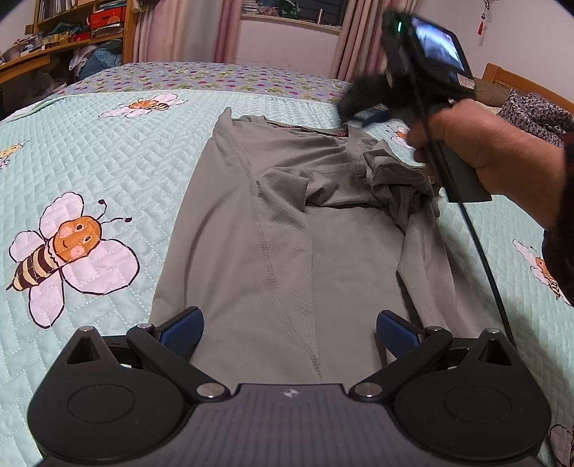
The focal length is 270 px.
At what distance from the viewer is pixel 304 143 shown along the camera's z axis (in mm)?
337

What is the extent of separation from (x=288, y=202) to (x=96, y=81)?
99.3cm

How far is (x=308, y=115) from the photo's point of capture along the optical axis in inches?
19.29

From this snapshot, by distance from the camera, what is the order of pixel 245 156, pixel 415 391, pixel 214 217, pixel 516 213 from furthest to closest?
pixel 516 213
pixel 245 156
pixel 214 217
pixel 415 391

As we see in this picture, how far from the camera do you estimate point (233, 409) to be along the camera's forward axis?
52mm

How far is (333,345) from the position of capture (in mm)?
144

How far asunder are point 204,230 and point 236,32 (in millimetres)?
2150

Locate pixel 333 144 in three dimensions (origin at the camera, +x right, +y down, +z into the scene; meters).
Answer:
(0.060, -0.147, 0.358)

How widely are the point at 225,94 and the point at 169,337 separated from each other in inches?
23.55

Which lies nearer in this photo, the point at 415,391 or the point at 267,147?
the point at 415,391

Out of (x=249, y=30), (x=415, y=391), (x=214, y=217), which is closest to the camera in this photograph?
(x=415, y=391)

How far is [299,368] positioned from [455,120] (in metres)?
0.215

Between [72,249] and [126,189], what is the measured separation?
8.5 cm

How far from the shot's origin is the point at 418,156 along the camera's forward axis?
232 mm

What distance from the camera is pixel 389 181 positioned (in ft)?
0.827

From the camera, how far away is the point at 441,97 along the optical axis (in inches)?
7.35

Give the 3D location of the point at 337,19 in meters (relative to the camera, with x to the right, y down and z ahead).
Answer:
(0.390, -1.928, 1.633)

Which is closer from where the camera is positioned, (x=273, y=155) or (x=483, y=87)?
(x=273, y=155)

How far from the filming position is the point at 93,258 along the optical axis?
0.152 metres

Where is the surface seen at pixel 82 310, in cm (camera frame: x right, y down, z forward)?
(-12.5, 3.7, 12.3)

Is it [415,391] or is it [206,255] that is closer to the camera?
[415,391]

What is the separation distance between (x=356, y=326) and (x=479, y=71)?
85.90 inches

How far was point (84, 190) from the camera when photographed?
202 mm
